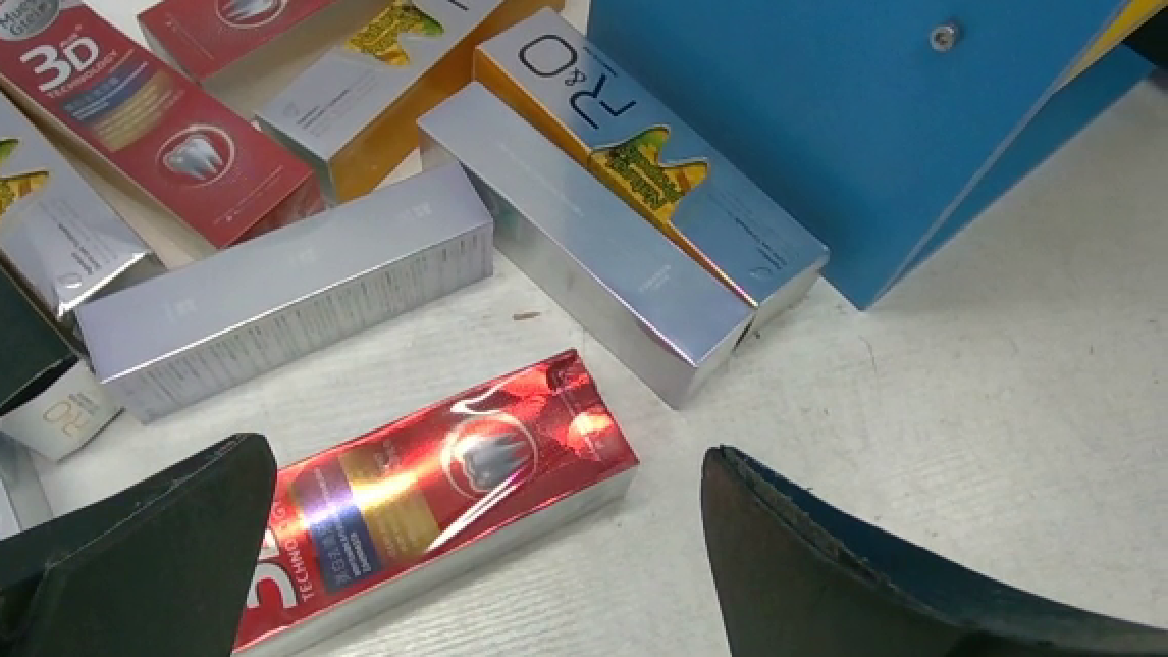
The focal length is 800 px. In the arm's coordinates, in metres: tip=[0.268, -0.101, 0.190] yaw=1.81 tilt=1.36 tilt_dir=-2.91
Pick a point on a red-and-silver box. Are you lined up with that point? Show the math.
Red-and-silver box: at (382, 517)
Where the gripper would land if lowered straight down: (489, 626)
Gap right in the picture ≈ -0.039 m
Gap up in the picture ≈ 0.030 m
Picture right, in the arm's axes = (cos(yaw), sin(yaw)) = (cos(1.81), sin(1.81)) = (-0.237, 0.972)
Picture up, in the arm's axes = (-sin(yaw), cos(yaw)) = (-0.972, -0.237)
Move = gap right × picture right + gap up × picture up = -0.039 × (-0.237, 0.972) + 0.030 × (-0.972, -0.237) = (-0.020, -0.045) m
Target = tip + move = (0.268, -0.101) + (-0.020, -0.045) = (0.248, -0.146) m
Distance to move = √((-0.020)² + (-0.045)²) = 0.049 m
Lined up (within 0.02 m)? 0.049 ≥ 0.02, so no
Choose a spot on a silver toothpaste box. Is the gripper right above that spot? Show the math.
Silver toothpaste box: at (192, 333)
Where the gripper would land if lowered straight down: (489, 626)
Gap right in the picture ≈ -0.119 m
Gap up in the picture ≈ 0.100 m
Picture right, in the arm's axes = (cos(yaw), sin(yaw)) = (cos(1.81), sin(1.81)) = (-0.237, 0.972)
Picture up, in the arm's axes = (-sin(yaw), cos(yaw)) = (-0.972, -0.237)
Move = gap right × picture right + gap up × picture up = -0.119 × (-0.237, 0.972) + 0.100 × (-0.972, -0.237) = (-0.069, -0.139) m
Target = tip + move = (0.268, -0.101) + (-0.069, -0.139) = (0.199, -0.240) m
Distance to move = √((-0.069)² + (-0.139)²) = 0.155 m
Lined up (within 0.02 m)? 0.155 ≥ 0.02, so no
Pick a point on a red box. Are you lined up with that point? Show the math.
Red box: at (151, 125)
Where the gripper would land if lowered straight down: (489, 626)
Gap right in the picture ≈ -0.159 m
Gap up in the picture ≈ 0.208 m
Picture right, in the arm's axes = (cos(yaw), sin(yaw)) = (cos(1.81), sin(1.81)) = (-0.237, 0.972)
Picture up, in the arm's axes = (-sin(yaw), cos(yaw)) = (-0.972, -0.237)
Move = gap right × picture right + gap up × picture up = -0.159 × (-0.237, 0.972) + 0.208 × (-0.972, -0.237) = (-0.164, -0.204) m
Target = tip + move = (0.268, -0.101) + (-0.164, -0.204) = (0.104, -0.305) m
Distance to move = √((-0.164)² + (-0.204)²) = 0.262 m
Lined up (within 0.02 m)? 0.262 ≥ 0.02, so no
